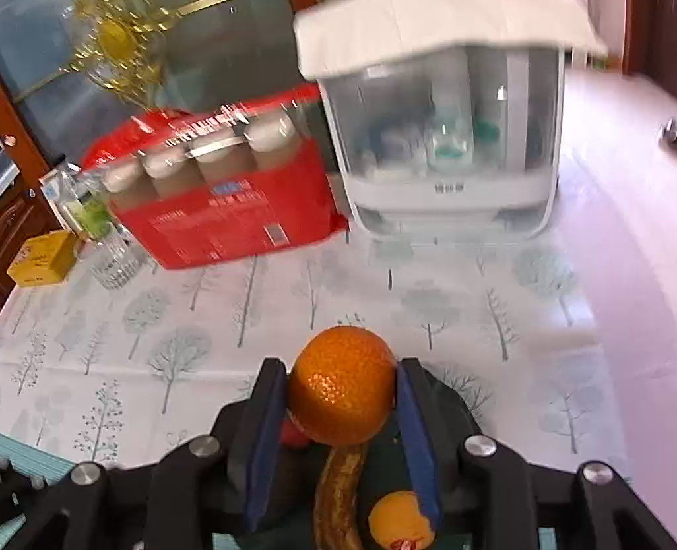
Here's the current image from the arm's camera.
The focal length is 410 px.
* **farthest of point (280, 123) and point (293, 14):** Point (293, 14)
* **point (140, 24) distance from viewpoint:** 49.0 centimeters
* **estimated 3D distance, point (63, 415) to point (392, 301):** 48.5 centimeters
